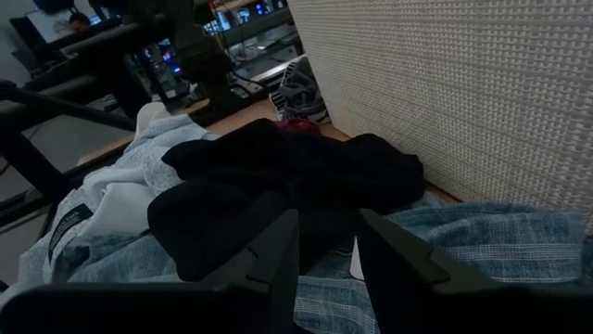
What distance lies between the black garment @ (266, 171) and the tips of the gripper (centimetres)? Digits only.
11.2
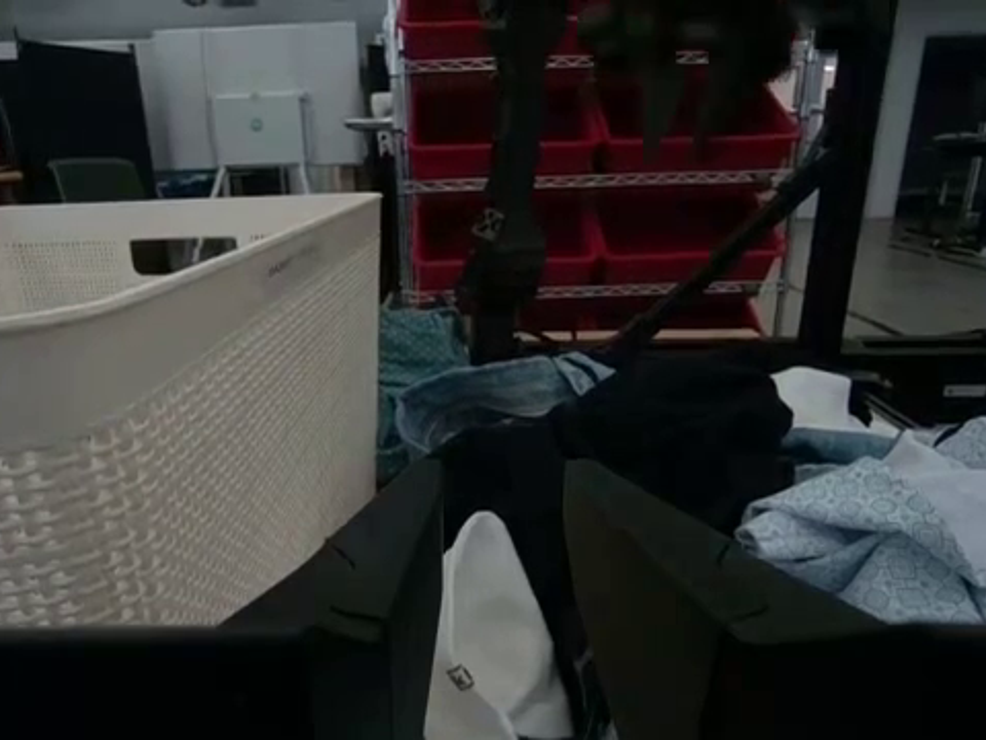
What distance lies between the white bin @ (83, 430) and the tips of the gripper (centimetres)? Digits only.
9.3
